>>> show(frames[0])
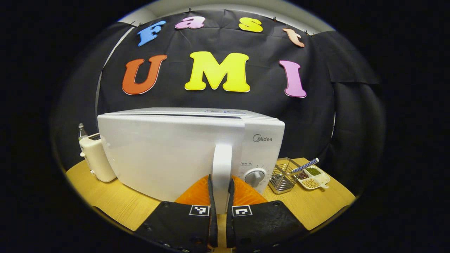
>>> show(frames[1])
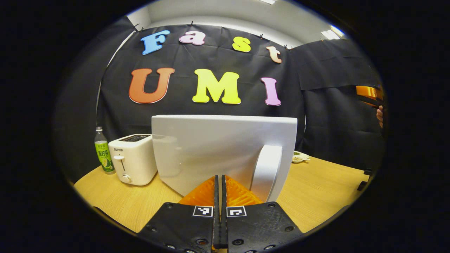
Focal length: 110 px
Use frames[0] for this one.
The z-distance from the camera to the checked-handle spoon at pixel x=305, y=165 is 21.7 cm.
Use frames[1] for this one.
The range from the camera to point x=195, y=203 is 7.9 cm.
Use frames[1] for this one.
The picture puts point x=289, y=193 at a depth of 24.0 cm.
